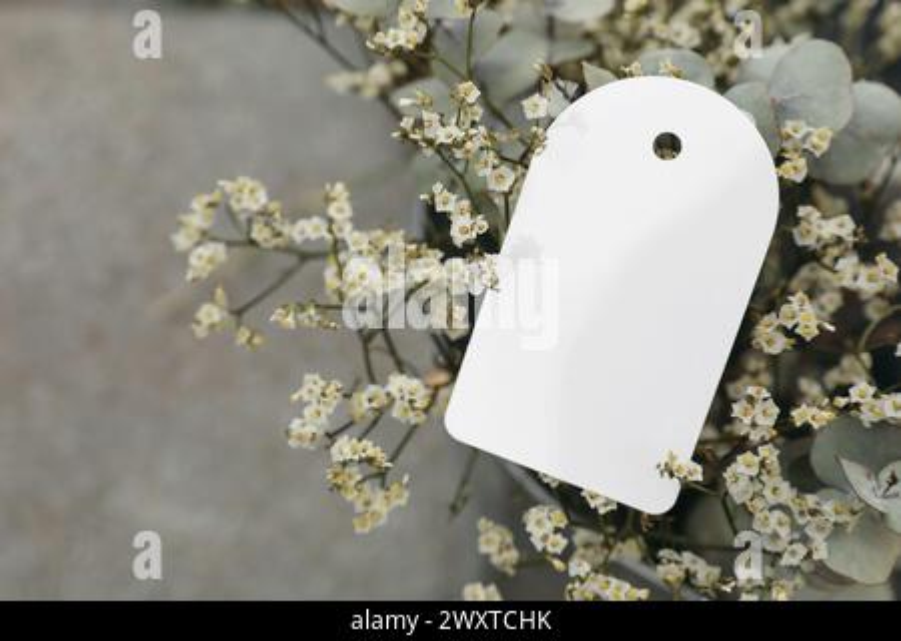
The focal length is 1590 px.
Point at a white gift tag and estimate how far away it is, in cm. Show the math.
Pixel: (619, 291)
Endpoints: (551, 471), (695, 87)
Size in the image = √((695 − 551)² + (471 − 87)²) = 410 px
Physical size ≈ 9.1 cm
Depth = focal length × physical size / size in the image = 1590 × 9.1 / 410 = 35.3 cm
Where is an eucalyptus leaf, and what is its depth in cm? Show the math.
Pixel: (813, 85)
Endpoints: (799, 43), (831, 129)
Size in the image = √((831 − 799)² + (129 − 43)²) = 92 px
Physical size ≈ 2.2 cm
Depth = focal length × physical size / size in the image = 1590 × 2.2 / 92 = 38.0 cm
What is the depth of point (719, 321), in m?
0.349
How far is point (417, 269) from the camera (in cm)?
37.2
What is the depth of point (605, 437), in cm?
35.2
